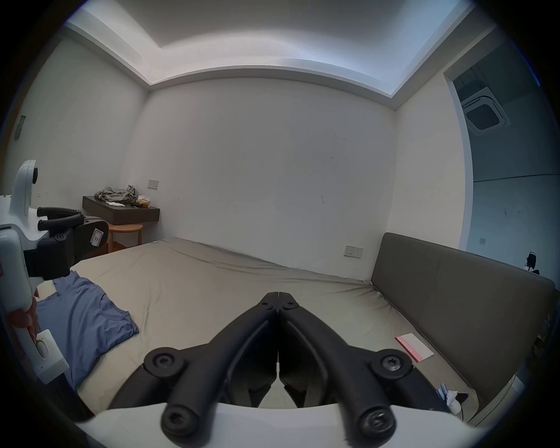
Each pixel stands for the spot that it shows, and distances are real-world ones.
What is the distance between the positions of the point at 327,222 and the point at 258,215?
60.5 centimetres

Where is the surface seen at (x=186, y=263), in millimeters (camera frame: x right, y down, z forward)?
(-647, 274, 1014)

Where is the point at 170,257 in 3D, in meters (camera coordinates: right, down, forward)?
(-0.806, 0.240, 1.029)

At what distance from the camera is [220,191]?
1.44 metres

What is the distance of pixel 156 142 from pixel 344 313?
2.44 m

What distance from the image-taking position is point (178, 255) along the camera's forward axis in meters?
1.10

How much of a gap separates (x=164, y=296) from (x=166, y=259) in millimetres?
452

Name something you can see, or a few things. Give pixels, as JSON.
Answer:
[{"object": "sticker", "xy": [96, 240]}]

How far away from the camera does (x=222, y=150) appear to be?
1412mm

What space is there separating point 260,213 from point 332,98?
4.525 ft

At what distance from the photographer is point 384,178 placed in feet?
4.40

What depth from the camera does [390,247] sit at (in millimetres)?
1171

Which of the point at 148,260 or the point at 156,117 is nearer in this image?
the point at 148,260

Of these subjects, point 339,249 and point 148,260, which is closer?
point 148,260

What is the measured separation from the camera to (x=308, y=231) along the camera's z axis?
1.42 metres

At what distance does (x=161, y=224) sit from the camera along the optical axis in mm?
1516

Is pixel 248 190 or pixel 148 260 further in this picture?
pixel 248 190

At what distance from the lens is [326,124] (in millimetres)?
1335
